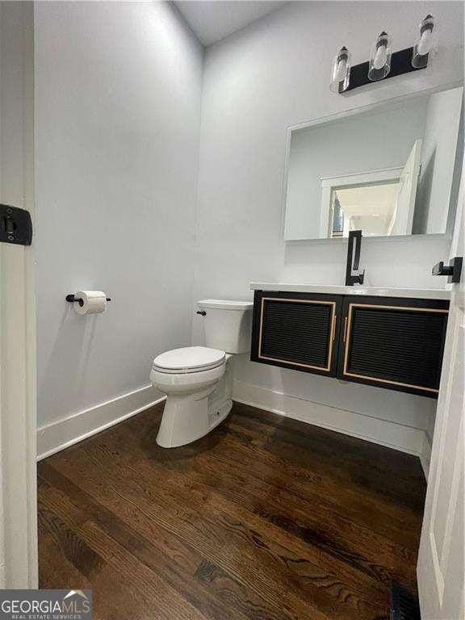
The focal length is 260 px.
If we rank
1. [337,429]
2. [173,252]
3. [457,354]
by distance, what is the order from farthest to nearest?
[173,252], [337,429], [457,354]

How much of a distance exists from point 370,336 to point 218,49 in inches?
92.3

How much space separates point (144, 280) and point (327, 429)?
1.53 m

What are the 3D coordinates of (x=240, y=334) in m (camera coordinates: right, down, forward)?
(0.06, 0.16, 1.68)

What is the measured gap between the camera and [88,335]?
141 centimetres

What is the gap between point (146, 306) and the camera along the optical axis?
175 centimetres

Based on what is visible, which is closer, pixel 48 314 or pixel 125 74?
pixel 48 314

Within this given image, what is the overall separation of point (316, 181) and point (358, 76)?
57cm

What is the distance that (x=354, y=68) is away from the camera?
1.48 metres

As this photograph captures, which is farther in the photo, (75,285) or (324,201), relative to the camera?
(324,201)

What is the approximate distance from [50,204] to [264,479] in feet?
5.29

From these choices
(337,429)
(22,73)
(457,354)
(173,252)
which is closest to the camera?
(22,73)

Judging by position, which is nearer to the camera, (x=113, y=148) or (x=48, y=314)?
(x=48, y=314)

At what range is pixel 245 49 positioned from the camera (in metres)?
1.82

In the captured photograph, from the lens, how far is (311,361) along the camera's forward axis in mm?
1315

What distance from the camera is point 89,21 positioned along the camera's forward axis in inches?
49.6

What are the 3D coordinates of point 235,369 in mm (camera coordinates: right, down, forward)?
(22, 454, 1966)

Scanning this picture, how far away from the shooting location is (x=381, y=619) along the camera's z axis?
698 mm

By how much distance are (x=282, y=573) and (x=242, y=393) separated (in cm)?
116

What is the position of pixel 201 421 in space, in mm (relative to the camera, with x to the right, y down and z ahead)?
(-176, 628, 1455)

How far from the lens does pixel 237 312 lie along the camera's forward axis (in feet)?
5.40

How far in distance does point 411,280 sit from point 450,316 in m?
0.79

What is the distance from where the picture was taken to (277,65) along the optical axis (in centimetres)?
172
